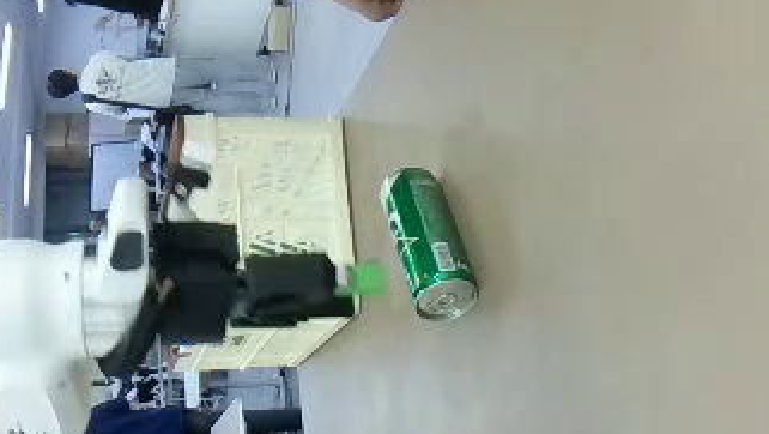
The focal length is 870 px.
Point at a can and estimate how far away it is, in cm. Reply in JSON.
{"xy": [427, 238], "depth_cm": 67.1}
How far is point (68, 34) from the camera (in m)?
5.315
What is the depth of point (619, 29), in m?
0.500
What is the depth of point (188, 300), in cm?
61.5
